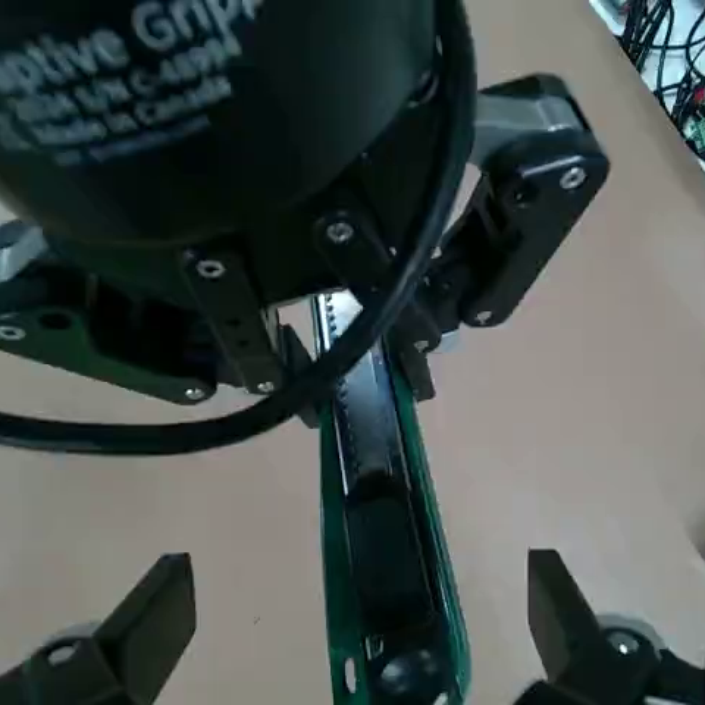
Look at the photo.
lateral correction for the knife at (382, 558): 0.5 centimetres right
